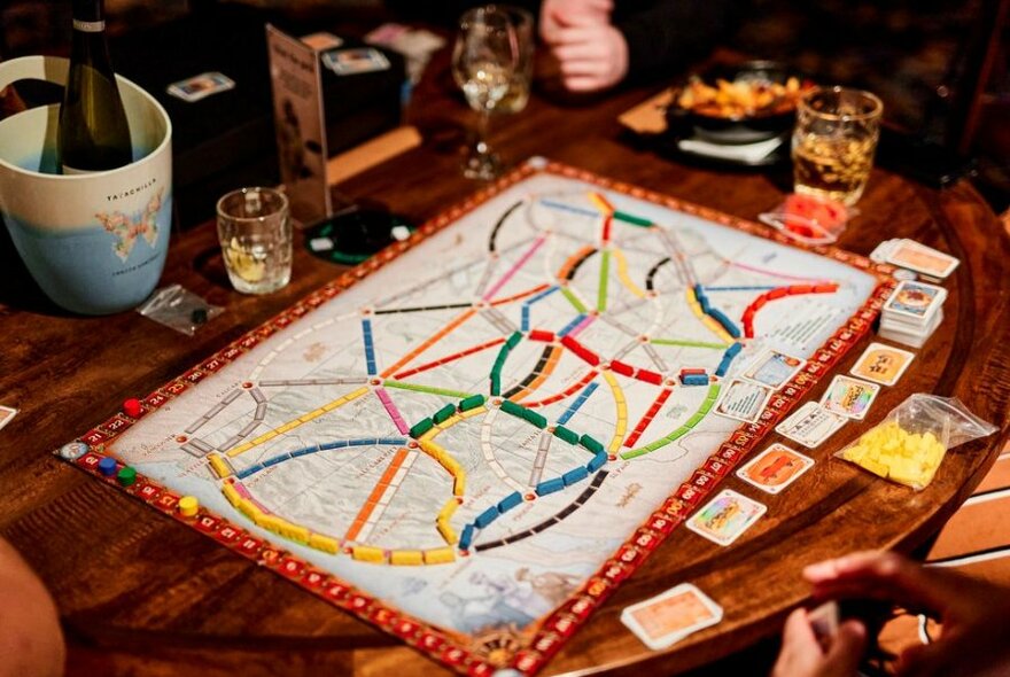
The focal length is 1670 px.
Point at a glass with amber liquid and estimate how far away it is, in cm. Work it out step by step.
Location: (836, 144)
Opposite edges: (823, 199), (847, 88)
Size in pixels = √((847 - 823)² + (199 - 88)²) = 114 px
Actual size ≈ 11.7 cm
Depth = focal length · actual size / size in pixels = 1670 · 11.7 / 114 = 171.4 cm
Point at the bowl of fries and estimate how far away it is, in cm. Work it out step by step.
Location: (737, 102)
Opposite edges: (667, 115), (813, 87)
Size in pixels = √((813 - 667)² + (115 - 87)²) = 149 px
Actual size ≈ 16.6 cm
Depth = focal length · actual size / size in pixels = 1670 · 16.6 / 149 = 186.1 cm
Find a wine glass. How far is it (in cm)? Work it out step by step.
Location: (484, 76)
Opposite edges: (480, 177), (489, 5)
Size in pixels = √((489 - 480)² + (177 - 5)²) = 172 px
Actual size ≈ 18.7 cm
Depth = focal length · actual size / size in pixels = 1670 · 18.7 / 172 = 181.6 cm
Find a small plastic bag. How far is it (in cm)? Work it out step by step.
Location: (915, 438)
Opposite edges: (847, 460), (976, 415)
Size in pixels = √((976 - 847)² + (460 - 415)²) = 137 px
Actual size ≈ 11.7 cm
Depth = focal length · actual size / size in pixels = 1670 · 11.7 / 137 = 142.6 cm
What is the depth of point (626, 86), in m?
2.01
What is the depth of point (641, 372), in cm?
152.3
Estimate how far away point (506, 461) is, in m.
1.43
